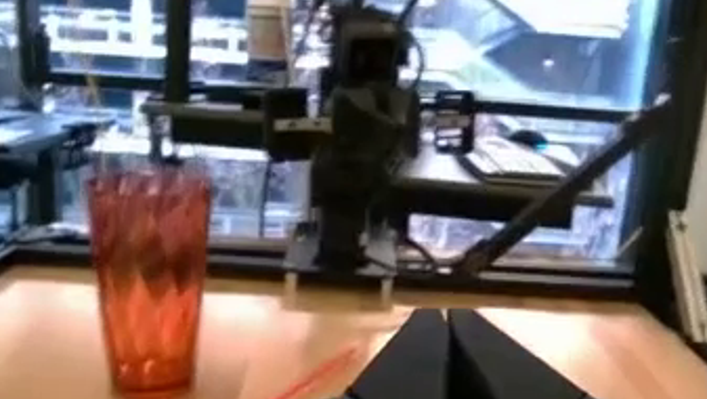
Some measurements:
Query: Could you tell me how far apart the point at (x=680, y=282) and the point at (x=345, y=332) really are? (in cm) Roughly is fine.
Result: 36
Query: Report the depth value at the point at (x=405, y=141). (in cm) Roughly is fine.
Result: 58
Query: If you measured straight from the point at (x=24, y=257) to the point at (x=582, y=114) with a ruler, what would you get? (in cm) Roughly is fine.
Result: 312
Query: Is the point at (x=680, y=282) nearer to the point the photo was taken from than the point at (x=582, y=114)?
Result: Yes.
Query: Distance from the point at (x=145, y=389) to the point at (x=294, y=156)? (in cm) Roughly is fine.
Result: 23
Query: What distance is the point at (x=24, y=257) from the camera at? (in cm) Roughly is fine.
Result: 76
Query: Tell me the distance between the camera and the point at (x=294, y=156). (in cm) Roughly is fine.
Result: 62
Query: Guess how far the point at (x=345, y=332) is from the lens. (in cm) Roughly is fine.
Result: 64
